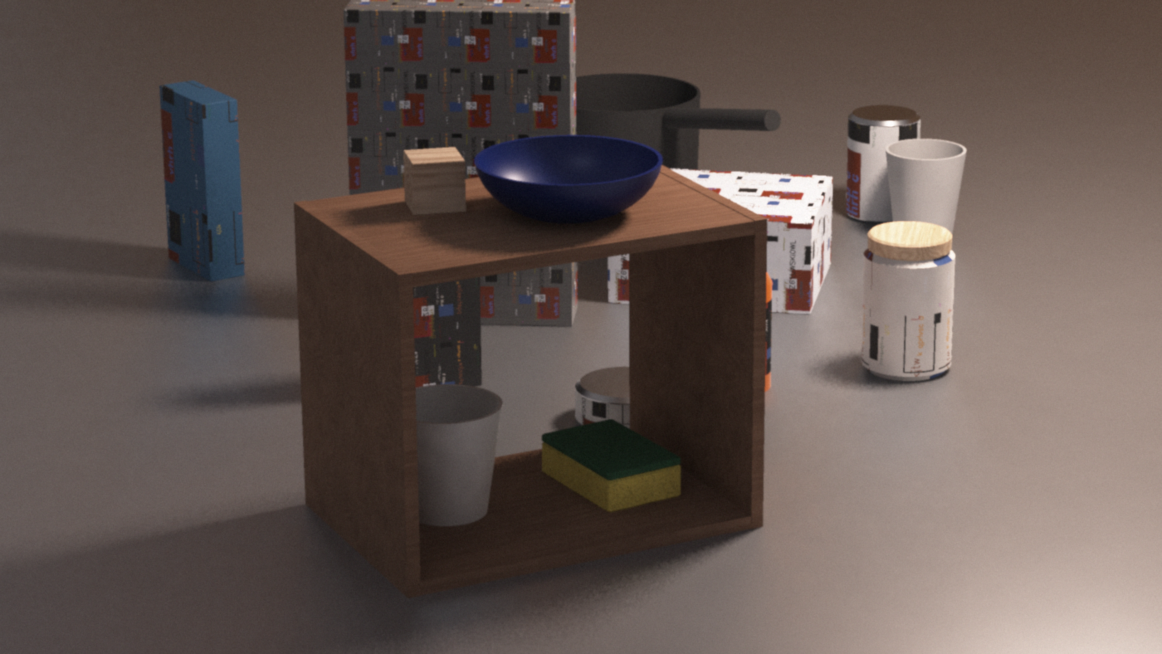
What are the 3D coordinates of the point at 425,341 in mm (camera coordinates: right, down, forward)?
(-135, 13, 2559)

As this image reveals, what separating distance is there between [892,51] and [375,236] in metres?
1.714

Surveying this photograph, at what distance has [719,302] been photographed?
2.270 meters

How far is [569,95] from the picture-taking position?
2669mm

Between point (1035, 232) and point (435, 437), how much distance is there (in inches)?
39.03

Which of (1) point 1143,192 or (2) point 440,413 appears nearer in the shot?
(2) point 440,413

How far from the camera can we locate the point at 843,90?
3.577 metres

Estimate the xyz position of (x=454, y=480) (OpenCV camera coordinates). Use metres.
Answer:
(-0.096, 0.117, 2.243)

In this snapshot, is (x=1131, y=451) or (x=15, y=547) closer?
(x=15, y=547)

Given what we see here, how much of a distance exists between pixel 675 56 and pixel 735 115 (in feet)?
2.423

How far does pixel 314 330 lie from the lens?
2.252m

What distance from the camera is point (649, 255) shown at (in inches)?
93.17

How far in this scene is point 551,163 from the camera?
7.455 ft

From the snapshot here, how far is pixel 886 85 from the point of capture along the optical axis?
3.603 m

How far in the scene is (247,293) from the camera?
111.88 inches

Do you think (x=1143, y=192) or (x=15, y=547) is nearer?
(x=15, y=547)

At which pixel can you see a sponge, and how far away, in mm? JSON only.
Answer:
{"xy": [611, 465], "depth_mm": 2288}

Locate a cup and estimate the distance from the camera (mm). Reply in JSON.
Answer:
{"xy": [925, 180], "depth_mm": 2935}
